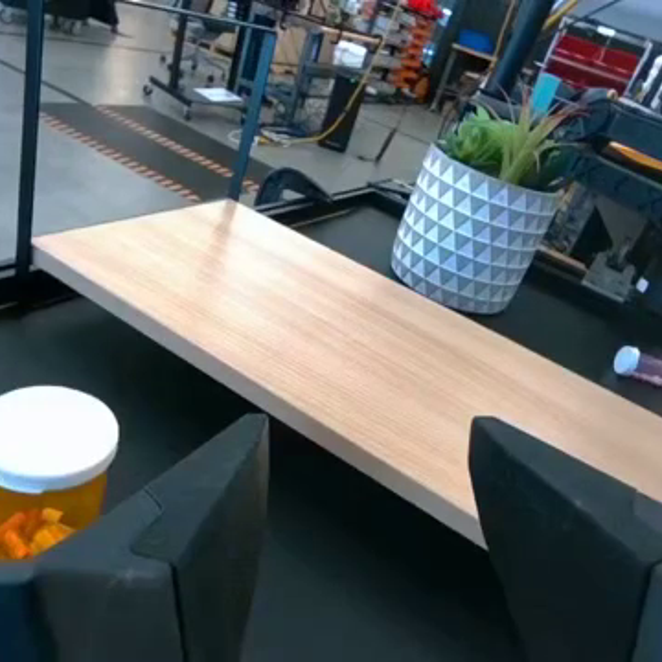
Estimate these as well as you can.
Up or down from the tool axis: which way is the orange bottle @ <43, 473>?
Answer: For pointing at the orange bottle @ <43, 473>, the required vertical shift in the gripper's frame is down.
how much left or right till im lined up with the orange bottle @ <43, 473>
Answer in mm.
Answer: 93 mm to the left to line up with the orange bottle @ <43, 473>.
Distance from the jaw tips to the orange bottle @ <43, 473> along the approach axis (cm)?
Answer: 5.8 cm forward.
